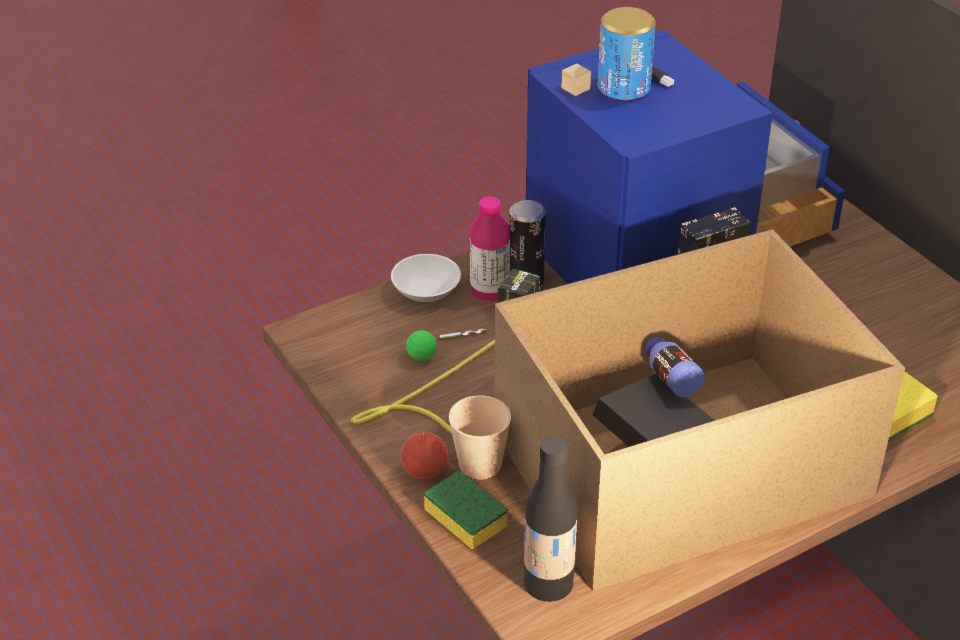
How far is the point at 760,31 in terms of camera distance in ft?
14.254

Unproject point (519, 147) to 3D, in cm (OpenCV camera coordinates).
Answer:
(10.1, -44.0, 388.9)

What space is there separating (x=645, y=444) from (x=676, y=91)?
24.93 inches

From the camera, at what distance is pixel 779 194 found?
224.2 centimetres

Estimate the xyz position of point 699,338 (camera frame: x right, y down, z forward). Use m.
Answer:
(0.299, 0.025, 2.080)

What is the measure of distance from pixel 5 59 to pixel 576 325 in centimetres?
278.8

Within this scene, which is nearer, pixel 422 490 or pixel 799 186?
pixel 422 490

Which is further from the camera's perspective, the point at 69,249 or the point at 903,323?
the point at 69,249

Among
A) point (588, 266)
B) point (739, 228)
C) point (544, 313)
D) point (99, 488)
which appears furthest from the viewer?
point (99, 488)

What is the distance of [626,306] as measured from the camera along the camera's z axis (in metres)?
1.986

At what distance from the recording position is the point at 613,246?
2114 mm

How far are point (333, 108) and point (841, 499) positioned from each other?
241.0 centimetres

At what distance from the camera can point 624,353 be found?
203.9 centimetres

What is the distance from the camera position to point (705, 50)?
4.263 m

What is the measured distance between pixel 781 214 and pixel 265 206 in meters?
1.647

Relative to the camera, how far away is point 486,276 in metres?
2.226

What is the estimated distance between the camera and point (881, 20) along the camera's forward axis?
223.9 cm
